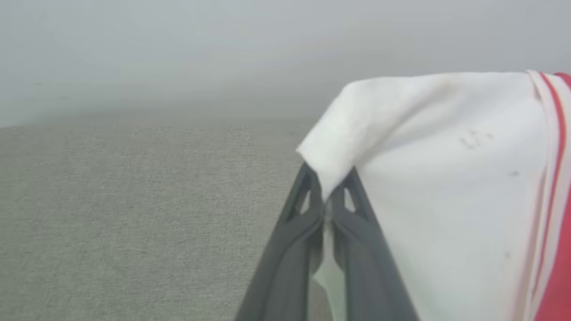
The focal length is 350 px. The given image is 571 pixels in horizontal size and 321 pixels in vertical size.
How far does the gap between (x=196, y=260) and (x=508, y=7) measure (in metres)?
0.514

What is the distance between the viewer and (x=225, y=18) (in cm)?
47.1

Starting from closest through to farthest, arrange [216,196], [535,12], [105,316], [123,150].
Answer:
[105,316]
[216,196]
[123,150]
[535,12]

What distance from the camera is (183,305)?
26.5cm

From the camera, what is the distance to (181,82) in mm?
552

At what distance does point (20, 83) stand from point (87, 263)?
409 millimetres

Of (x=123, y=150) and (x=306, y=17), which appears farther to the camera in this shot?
(x=306, y=17)

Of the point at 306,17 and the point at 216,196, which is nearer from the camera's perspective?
the point at 216,196

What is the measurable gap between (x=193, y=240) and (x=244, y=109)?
32.6 cm

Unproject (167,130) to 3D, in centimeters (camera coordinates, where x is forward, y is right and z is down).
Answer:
(40.2, -12.8, -3.4)

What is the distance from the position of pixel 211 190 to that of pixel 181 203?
2.8cm

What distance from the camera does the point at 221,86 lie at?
55.6cm

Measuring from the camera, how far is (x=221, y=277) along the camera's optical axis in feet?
0.909

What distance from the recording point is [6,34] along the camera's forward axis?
1.636 feet

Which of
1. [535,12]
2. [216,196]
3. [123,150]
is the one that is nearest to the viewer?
[216,196]

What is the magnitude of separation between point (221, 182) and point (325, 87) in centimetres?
28.2

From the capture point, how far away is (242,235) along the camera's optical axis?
0.985 feet

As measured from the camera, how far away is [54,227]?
31.7 centimetres

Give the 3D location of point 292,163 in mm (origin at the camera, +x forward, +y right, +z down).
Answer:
(356, 7, 3)

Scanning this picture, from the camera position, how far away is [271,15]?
465 mm

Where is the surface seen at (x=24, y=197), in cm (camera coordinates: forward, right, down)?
(34.3, -23.2, 3.3)

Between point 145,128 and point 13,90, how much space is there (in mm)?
312

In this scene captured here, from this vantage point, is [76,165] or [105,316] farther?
[76,165]
